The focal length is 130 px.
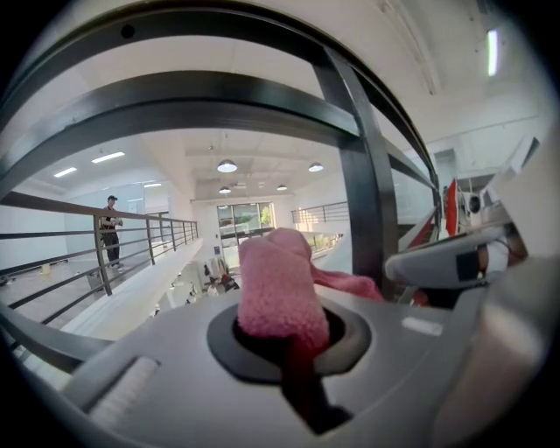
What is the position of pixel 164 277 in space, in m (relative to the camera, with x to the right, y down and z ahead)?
(-1.924, 0.985, 1.651)

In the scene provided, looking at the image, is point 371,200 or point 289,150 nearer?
point 371,200

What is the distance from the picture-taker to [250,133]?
351.0cm

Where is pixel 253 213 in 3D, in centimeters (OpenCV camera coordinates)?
(-163.4, -32.0, 759.8)

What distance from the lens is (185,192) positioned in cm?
451.7

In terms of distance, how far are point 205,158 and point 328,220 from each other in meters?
5.578

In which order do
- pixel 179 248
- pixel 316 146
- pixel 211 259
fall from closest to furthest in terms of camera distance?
pixel 179 248, pixel 316 146, pixel 211 259

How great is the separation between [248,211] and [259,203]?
0.773 metres

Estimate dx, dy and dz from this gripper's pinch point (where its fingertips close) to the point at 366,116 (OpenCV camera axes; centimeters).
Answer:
(9.4, -17.6, 0.9)

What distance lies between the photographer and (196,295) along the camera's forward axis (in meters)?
3.508

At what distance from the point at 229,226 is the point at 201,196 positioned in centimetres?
216.0

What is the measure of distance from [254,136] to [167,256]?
397.6cm

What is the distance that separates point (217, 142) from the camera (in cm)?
352.8

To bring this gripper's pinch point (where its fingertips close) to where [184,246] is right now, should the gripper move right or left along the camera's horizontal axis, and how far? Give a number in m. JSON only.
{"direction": "left", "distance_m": 3.045}

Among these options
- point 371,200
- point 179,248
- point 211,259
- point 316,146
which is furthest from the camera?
point 211,259

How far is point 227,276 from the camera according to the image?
21.123ft

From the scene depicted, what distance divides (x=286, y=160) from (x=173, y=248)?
5224 mm

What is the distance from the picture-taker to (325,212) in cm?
579.4

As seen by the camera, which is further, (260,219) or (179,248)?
(260,219)

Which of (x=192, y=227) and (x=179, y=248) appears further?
(x=192, y=227)

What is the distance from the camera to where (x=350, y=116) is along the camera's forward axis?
0.111 m

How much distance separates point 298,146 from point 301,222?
4128 mm

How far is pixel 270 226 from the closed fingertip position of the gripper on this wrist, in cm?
774.9

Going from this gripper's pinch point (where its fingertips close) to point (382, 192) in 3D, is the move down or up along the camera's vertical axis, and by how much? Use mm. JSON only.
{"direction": "up", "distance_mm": 80}

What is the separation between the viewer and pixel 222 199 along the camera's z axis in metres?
6.632

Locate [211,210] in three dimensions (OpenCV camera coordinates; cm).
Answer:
(-368.8, -42.6, 647.2)

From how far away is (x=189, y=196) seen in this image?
201.35 inches
